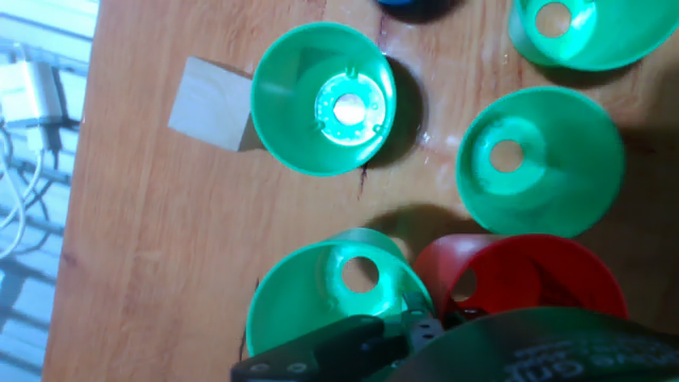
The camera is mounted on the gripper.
Input: How far does the camera sit from the spot at pixel column 146, row 81, in cm?
Output: 36.0 centimetres
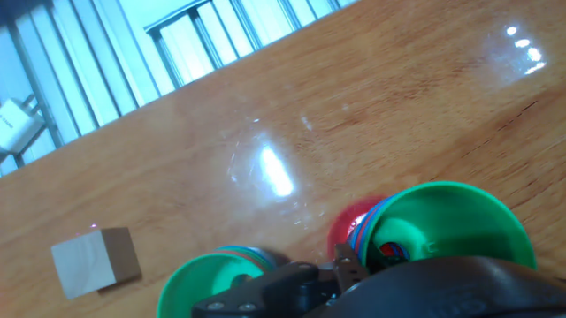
Input: How far does the camera sit from the spot at pixel column 254, row 53, in cm?
Output: 41.1 centimetres
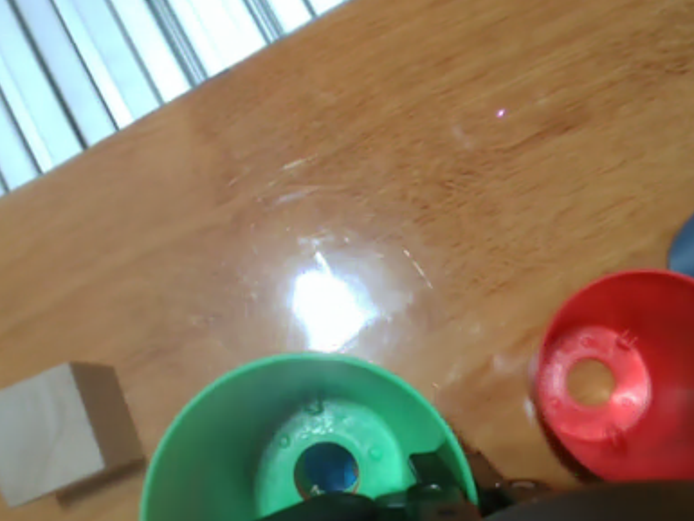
Input: How far does the camera sit from the spot at pixel column 455, row 36, in cm?
Output: 41.1 centimetres
